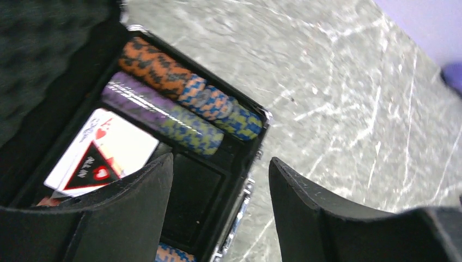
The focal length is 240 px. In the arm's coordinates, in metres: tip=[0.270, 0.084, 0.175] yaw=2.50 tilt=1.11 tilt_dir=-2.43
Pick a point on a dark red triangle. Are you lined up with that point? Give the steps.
Dark red triangle: at (90, 169)
Going straight down, the gripper lands at: (175, 166)
Offset right in the image: about -0.091 m
Offset up in the image: about -0.005 m
Image right, in the arm's axes = (cos(yaw), sin(yaw)) = (cos(2.50), sin(2.50)) = (-0.801, 0.598)
Image up, in the arm's axes = (-sin(yaw), cos(yaw)) = (-0.598, -0.801)
Move = offset right * image right + offset up * image up = -0.091 * (-0.801, 0.598) + (-0.005) * (-0.598, -0.801) = (0.076, -0.050) m
Target = tip + move = (0.270, 0.084) + (0.076, -0.050) = (0.346, 0.034) m
Distance to move = sqrt(0.076^2 + (-0.050)^2) = 0.091 m
Lined up (within 0.02 m)? 0.091 >= 0.02, so no
